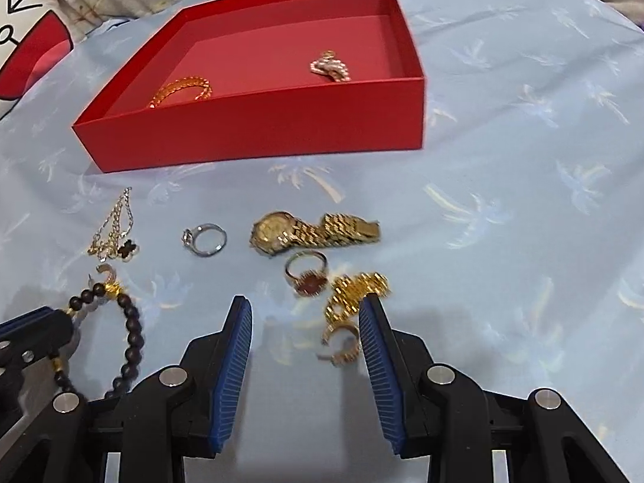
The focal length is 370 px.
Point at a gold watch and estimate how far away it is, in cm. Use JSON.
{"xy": [280, 231], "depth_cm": 18.1}
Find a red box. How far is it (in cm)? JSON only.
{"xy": [254, 45], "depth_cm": 35.6}
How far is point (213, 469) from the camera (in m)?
0.116
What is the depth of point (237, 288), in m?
0.172
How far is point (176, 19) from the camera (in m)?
0.357
